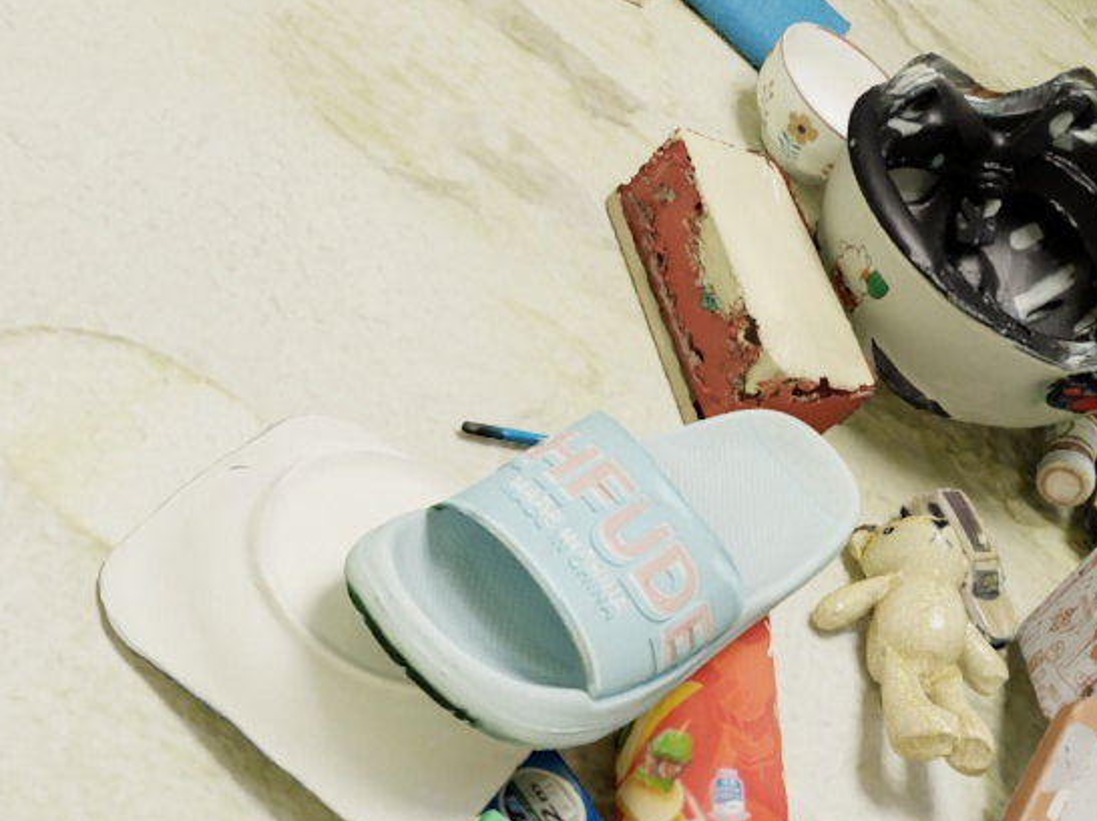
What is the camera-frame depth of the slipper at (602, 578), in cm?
69.4
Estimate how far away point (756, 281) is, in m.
0.92
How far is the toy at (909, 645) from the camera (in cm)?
87.9
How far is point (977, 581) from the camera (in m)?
0.95
